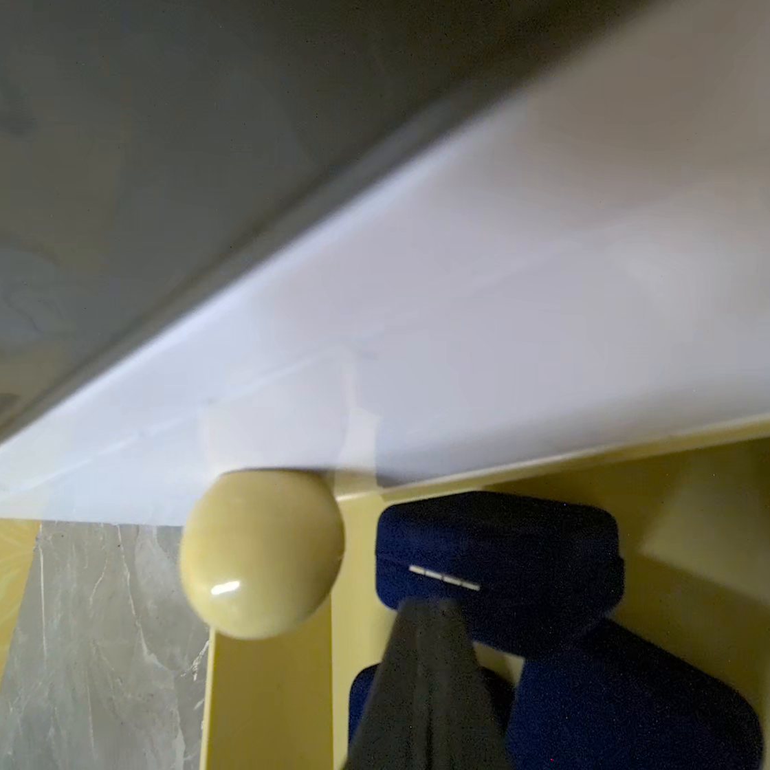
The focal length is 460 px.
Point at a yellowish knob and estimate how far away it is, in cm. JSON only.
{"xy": [262, 536], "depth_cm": 7.9}
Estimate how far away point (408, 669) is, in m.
0.074
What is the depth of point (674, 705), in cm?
10.6
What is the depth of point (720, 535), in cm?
12.8
